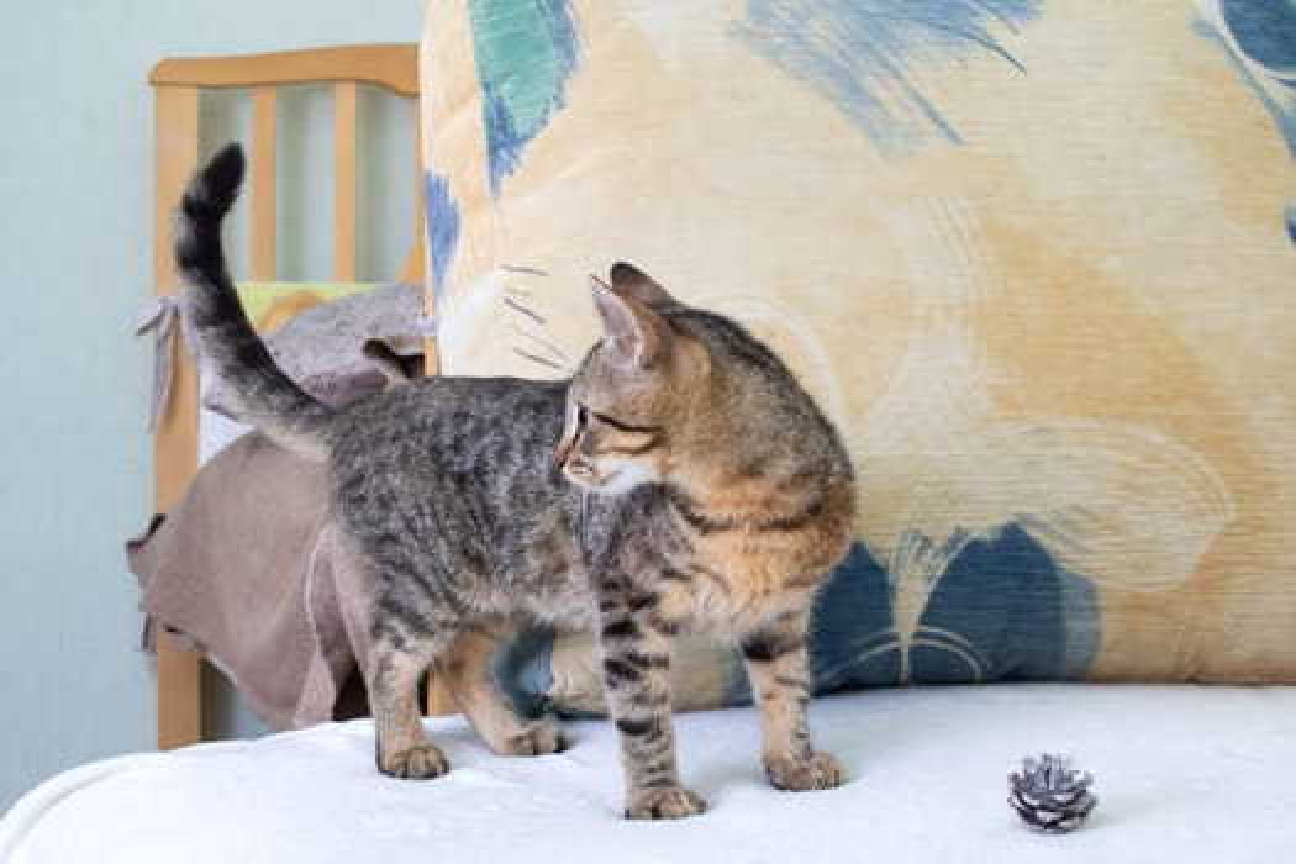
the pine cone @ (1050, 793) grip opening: 3.8cm
